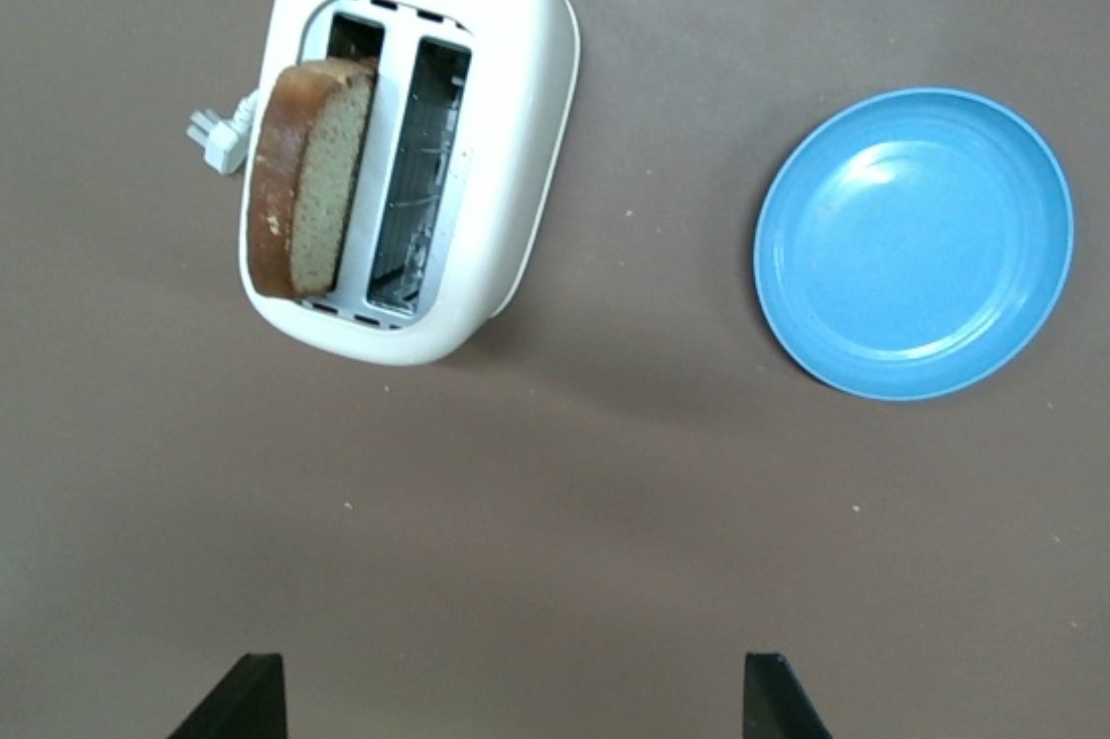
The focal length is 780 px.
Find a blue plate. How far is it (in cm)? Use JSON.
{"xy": [911, 240], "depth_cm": 50.7}
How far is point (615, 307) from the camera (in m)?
0.54
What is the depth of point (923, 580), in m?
0.58
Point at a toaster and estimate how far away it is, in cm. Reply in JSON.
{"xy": [500, 5], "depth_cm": 34.6}
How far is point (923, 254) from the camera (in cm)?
50.8
